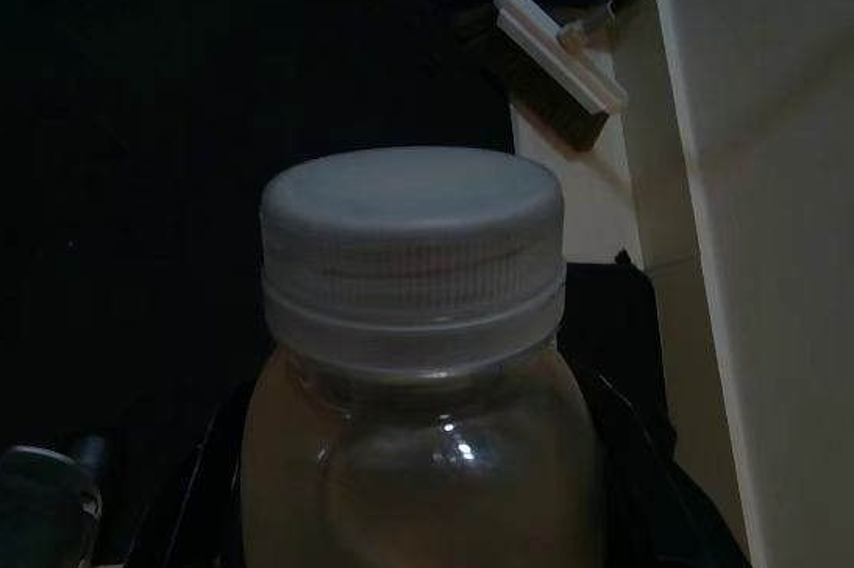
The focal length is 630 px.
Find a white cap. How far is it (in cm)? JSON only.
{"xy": [414, 261], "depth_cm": 6.1}
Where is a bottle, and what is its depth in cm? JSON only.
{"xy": [422, 487], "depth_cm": 6.4}
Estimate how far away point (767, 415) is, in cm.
35.3
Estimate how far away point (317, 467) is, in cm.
6.6
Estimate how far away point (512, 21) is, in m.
0.410
